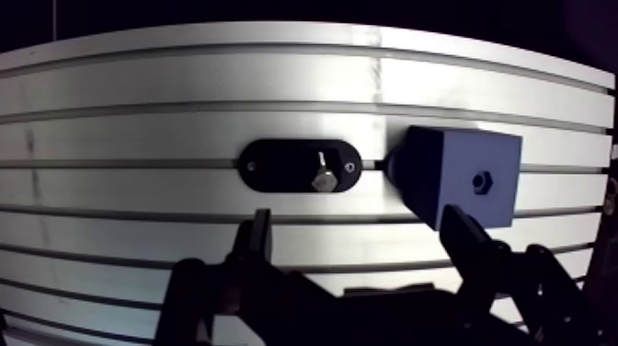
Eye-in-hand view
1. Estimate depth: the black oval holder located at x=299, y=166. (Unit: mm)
290 mm.
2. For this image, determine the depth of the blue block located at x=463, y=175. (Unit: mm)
239 mm.
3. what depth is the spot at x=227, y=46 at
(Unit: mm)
287 mm.
